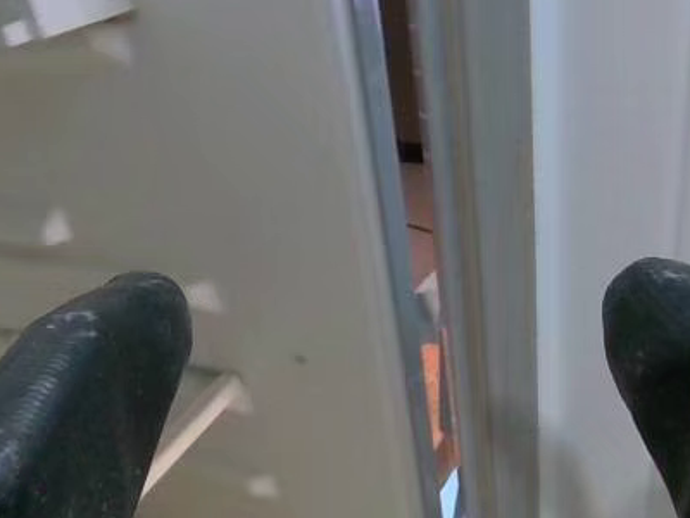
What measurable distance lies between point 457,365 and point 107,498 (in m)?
0.226

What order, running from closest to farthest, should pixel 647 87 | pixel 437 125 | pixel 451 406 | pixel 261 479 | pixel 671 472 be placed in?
pixel 671 472
pixel 647 87
pixel 437 125
pixel 451 406
pixel 261 479

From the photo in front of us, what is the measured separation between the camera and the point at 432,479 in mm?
340

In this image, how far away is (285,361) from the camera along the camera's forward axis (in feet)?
1.094

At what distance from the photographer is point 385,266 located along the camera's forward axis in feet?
0.908

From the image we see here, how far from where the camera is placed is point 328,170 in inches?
10.29

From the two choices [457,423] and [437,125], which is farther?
[457,423]

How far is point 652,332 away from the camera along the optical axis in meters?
0.084

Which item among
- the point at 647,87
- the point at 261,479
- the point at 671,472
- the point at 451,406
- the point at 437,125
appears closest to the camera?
the point at 671,472

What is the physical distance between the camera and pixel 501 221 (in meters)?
0.252

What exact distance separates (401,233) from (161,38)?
0.375 feet

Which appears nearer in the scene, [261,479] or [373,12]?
[373,12]

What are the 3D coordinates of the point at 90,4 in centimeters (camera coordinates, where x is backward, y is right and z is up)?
(-24.5, -8.8, 8.8)

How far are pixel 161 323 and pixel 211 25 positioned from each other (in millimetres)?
185

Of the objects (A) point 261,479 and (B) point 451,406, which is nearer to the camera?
(B) point 451,406

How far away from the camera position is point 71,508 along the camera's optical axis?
0.064 m

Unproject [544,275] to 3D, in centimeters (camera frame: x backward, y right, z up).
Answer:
(-24.6, 7.0, -0.6)

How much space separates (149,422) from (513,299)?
0.662ft

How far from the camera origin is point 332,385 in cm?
32.9

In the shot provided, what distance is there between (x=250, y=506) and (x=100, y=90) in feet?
0.832

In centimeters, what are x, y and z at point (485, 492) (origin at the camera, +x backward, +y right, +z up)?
(-32.3, 6.5, -10.9)

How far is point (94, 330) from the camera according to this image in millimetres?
73

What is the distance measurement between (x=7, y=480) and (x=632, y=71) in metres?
0.176
